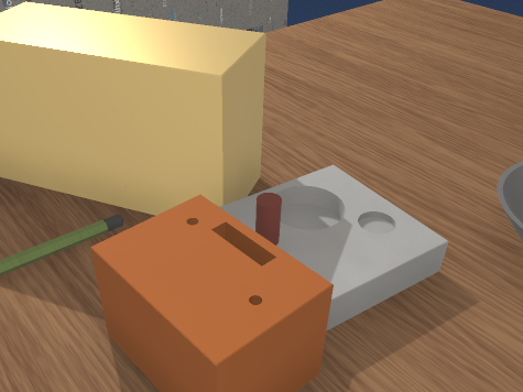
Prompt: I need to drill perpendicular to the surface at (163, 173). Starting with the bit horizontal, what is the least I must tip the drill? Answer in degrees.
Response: 0

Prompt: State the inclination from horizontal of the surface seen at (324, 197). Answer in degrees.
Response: 90

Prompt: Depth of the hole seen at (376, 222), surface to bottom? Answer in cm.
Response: 0.5

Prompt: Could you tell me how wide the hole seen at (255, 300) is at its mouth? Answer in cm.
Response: 0.6

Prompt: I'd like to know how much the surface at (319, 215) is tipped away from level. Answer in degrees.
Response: 0

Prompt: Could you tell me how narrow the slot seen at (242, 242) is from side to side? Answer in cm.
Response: 1.0

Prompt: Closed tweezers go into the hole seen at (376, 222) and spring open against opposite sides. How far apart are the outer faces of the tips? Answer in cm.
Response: 2.5

